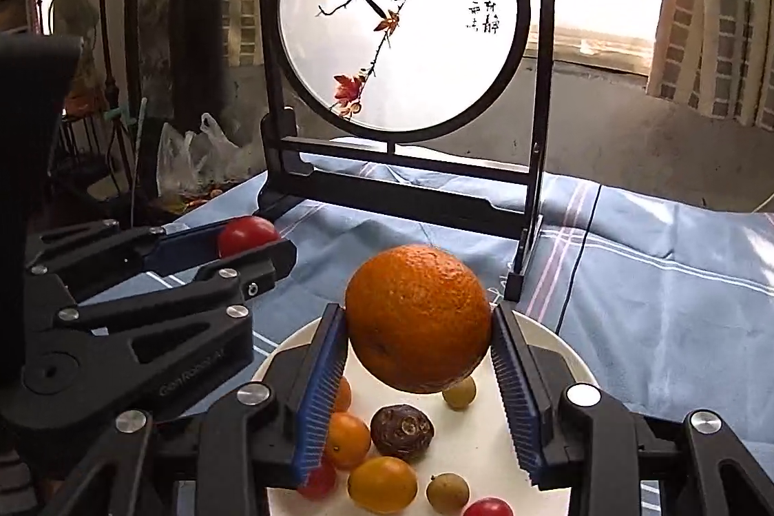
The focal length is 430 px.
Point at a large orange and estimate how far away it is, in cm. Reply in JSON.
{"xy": [419, 317], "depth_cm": 10.8}
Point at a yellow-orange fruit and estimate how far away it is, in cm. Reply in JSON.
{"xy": [381, 484], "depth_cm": 20.7}
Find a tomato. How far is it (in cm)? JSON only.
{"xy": [247, 236], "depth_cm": 18.6}
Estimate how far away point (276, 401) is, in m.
0.077
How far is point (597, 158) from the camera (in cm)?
106.6
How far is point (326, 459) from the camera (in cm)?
22.8
